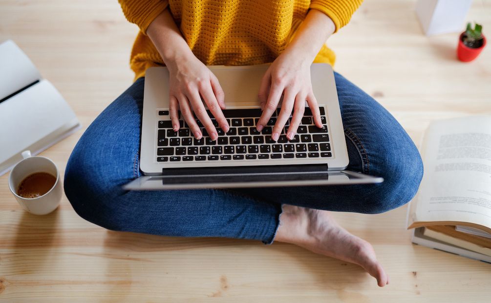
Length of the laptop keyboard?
26.5 centimeters
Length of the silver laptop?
31.0 centimeters
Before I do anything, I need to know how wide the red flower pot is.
6.4 centimeters
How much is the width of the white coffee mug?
8.7 centimeters
